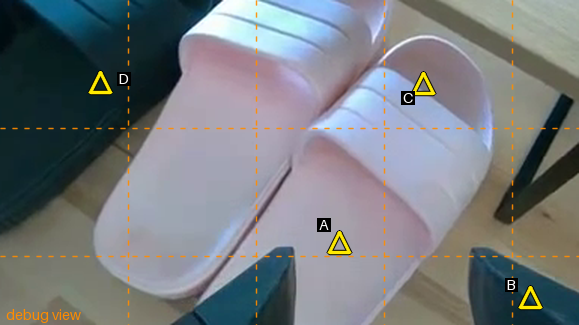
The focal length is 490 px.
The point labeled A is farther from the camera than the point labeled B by 7.7 in.
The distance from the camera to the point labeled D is 12.5 in.
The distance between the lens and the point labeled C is 11.5 in.
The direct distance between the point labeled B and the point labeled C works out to 9.1 in.
